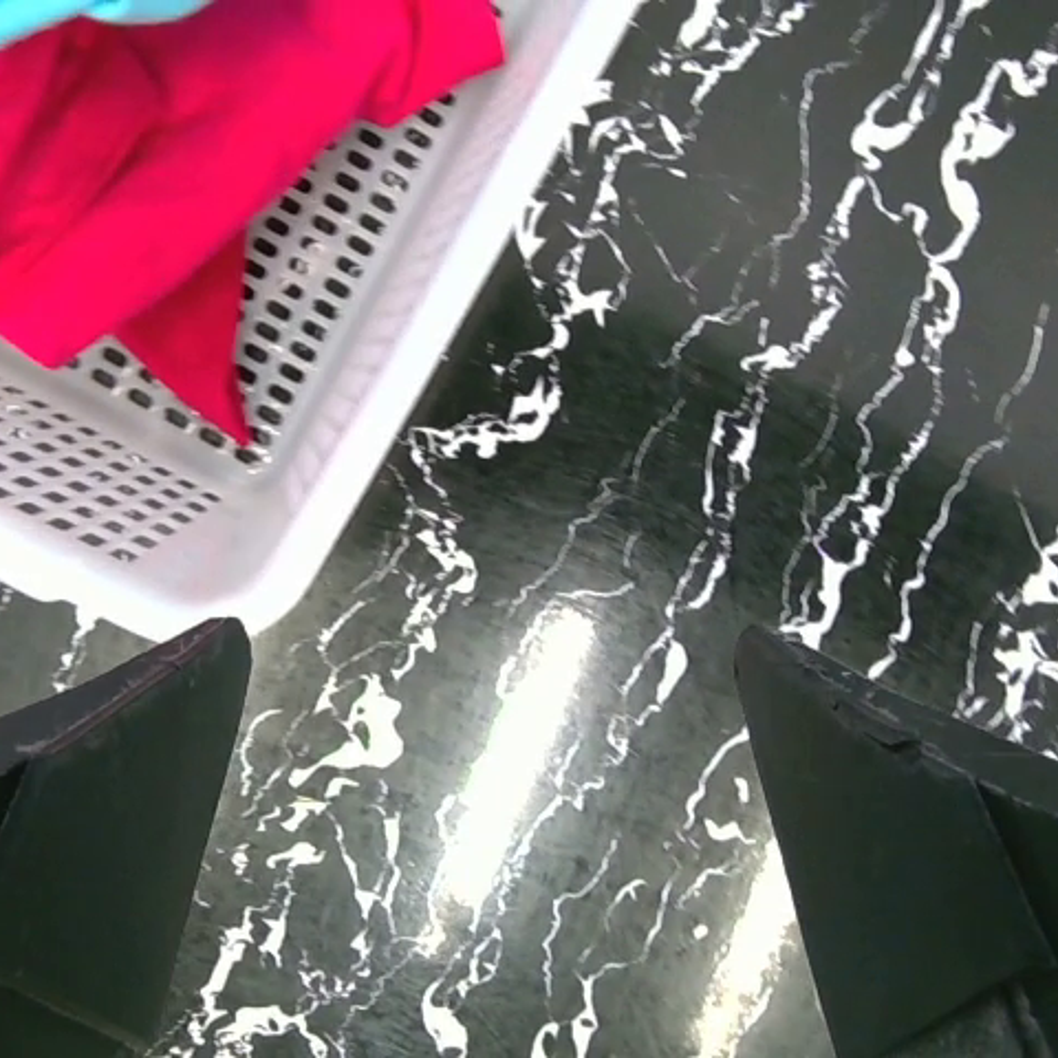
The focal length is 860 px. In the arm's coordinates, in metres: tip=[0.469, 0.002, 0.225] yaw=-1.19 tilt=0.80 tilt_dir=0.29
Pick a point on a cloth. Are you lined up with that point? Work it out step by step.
Cloth: at (62, 186)
Where the gripper would land if lowered vertically: (447, 549)
Offset right in the image ≈ -0.120 m
Offset up in the image ≈ 0.115 m
Image right, in the arm's axes = (cos(yaw), sin(yaw)) = (cos(-1.19), sin(-1.19)) = (0.372, -0.928)
Image up, in the arm's axes = (-sin(yaw), cos(yaw)) = (0.928, 0.372)
Move = offset right × image right + offset up × image up = -0.120 × (0.372, -0.928) + 0.115 × (0.928, 0.372) = (0.062, 0.154) m
New position = tip + move = (0.469, 0.002) + (0.062, 0.154) = (0.531, 0.156) m
Length of the move = √(0.062² + 0.154²) = 0.166 m
Lined up (within 0.02 m)? 0.166 ≥ 0.02, so no
